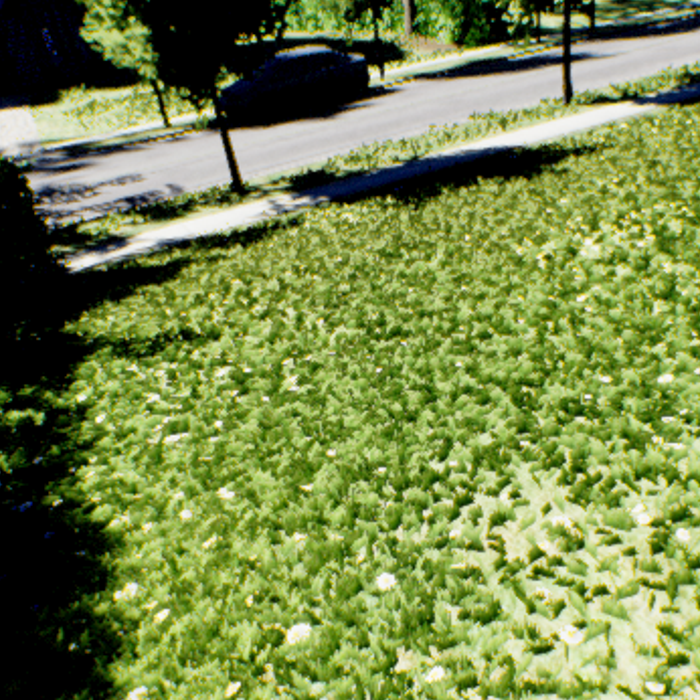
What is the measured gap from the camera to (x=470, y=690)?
2.16 metres

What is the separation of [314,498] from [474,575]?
3.28 ft

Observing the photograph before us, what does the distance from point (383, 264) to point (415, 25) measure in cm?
2972

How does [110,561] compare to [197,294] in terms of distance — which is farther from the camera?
[197,294]

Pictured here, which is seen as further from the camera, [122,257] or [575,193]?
[122,257]

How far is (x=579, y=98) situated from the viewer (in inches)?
623

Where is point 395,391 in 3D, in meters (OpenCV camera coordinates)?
(0.30, 0.28, 4.19)

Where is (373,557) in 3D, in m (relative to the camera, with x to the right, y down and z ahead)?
(0.11, 0.93, 2.83)

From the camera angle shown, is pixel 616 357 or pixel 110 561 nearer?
pixel 110 561

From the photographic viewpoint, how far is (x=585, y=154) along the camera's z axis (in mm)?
11057

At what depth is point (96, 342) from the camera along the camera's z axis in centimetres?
679

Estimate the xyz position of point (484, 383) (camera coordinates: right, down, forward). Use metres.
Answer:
(0.86, 0.22, 4.06)

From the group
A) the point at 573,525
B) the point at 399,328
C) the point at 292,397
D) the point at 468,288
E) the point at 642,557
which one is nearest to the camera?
the point at 642,557

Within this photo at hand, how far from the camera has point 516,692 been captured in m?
2.07

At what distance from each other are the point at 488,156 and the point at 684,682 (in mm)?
11696

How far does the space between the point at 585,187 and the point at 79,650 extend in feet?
27.1

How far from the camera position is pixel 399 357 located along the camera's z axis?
4.70m

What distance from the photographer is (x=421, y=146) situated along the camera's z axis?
14212 millimetres

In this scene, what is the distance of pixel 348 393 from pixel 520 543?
183 centimetres

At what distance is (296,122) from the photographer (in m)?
20.2

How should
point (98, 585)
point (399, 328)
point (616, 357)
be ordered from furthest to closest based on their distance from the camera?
point (399, 328) > point (616, 357) > point (98, 585)

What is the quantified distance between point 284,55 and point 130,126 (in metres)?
6.91

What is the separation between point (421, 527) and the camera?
119 inches
